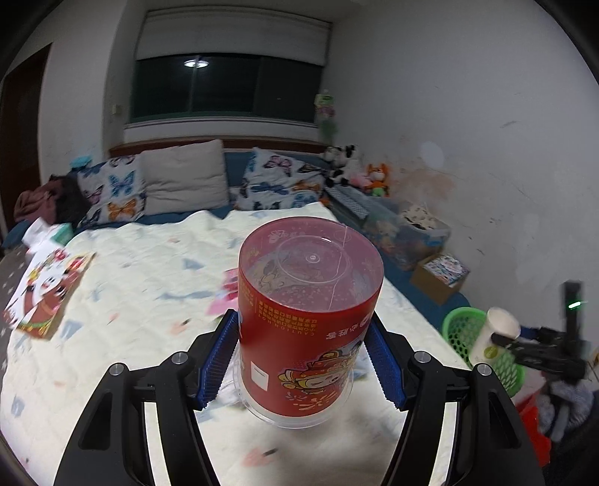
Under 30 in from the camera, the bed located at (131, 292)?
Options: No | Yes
Yes
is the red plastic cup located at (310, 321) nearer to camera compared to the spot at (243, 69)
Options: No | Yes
Yes
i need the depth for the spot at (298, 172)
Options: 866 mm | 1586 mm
1586 mm
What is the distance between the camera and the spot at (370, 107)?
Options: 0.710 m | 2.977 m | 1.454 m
1.454 m
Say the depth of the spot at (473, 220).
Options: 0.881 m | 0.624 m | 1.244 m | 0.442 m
0.881 m
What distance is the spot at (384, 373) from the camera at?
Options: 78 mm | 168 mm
78 mm
